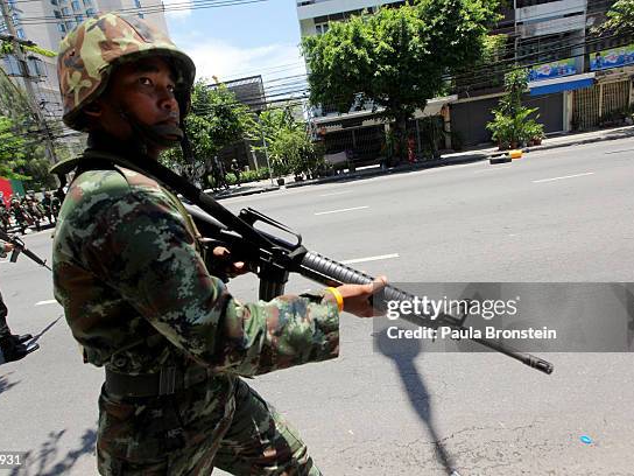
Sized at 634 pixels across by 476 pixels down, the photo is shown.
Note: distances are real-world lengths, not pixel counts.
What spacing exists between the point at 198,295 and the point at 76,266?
326 mm

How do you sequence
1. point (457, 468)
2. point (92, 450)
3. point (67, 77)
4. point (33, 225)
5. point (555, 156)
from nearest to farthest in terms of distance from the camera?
point (67, 77) → point (457, 468) → point (92, 450) → point (555, 156) → point (33, 225)

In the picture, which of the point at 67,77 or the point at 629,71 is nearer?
the point at 67,77

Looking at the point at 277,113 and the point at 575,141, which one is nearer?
the point at 575,141

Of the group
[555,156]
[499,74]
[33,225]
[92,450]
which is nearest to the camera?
[92,450]

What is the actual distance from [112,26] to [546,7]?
83.2ft

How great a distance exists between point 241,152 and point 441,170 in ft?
55.0

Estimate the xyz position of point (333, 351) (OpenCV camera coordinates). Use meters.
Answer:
(0.05, 0.31, 1.09)

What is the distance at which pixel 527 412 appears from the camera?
2112 millimetres

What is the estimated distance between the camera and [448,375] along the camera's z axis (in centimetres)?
249

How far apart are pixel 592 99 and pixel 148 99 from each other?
83.5 ft

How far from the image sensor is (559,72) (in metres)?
19.9

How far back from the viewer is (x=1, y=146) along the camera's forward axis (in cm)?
1449

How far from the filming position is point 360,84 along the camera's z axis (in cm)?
1520

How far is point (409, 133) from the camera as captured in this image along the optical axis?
17872mm

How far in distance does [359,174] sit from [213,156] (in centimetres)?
730

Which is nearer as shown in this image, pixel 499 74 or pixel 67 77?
pixel 67 77

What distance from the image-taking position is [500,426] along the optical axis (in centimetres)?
204

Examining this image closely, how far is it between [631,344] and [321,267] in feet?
7.87

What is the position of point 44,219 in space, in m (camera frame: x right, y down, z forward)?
(-11.44, -0.76, 16.54)

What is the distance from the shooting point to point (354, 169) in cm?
1878

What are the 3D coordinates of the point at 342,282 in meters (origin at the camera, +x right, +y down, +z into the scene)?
(0.08, 0.15, 1.35)

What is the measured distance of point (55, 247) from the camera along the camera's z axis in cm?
96
